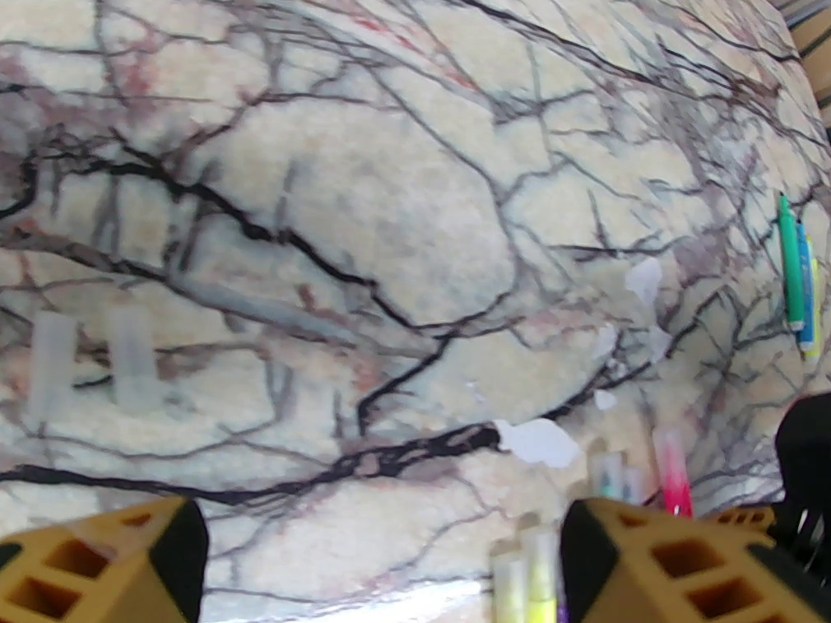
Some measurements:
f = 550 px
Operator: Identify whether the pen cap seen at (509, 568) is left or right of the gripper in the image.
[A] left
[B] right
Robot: [B] right
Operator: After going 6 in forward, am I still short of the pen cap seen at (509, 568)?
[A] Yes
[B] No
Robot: [B] No
